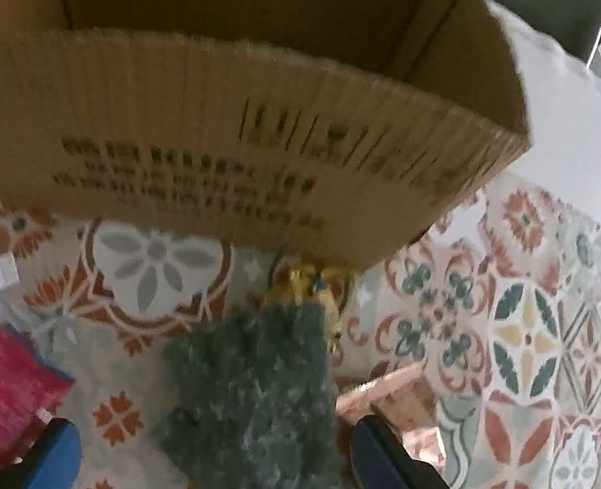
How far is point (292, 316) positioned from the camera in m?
0.203

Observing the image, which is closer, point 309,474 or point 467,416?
point 309,474

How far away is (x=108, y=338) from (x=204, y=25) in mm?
211

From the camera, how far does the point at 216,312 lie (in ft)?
0.753

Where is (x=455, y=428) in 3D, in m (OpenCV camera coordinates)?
(0.109, 0.116, 0.244)

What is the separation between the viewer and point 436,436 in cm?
20.5

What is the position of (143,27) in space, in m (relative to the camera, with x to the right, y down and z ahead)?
(-0.099, -0.156, 0.247)

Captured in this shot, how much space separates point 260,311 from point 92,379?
10.2 centimetres

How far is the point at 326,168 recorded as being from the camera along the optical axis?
15.2 cm

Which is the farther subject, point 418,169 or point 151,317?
point 151,317

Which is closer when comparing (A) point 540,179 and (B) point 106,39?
(B) point 106,39

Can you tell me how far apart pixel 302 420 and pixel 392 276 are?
0.373 ft

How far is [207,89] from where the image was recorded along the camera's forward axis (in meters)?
0.116

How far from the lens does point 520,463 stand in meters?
0.250

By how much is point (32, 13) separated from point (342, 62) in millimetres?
203

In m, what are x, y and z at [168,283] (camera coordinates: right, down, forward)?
(-0.076, 0.022, 0.228)

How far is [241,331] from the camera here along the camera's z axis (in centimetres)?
20.1

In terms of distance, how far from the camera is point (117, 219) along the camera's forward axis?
22.3 cm

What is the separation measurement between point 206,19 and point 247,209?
0.147m

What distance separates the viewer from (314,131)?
0.432 ft

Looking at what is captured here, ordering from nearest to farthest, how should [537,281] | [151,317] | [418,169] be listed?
[418,169]
[151,317]
[537,281]

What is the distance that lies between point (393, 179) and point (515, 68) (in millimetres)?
70

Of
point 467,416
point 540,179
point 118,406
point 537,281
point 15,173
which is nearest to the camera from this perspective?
point 15,173
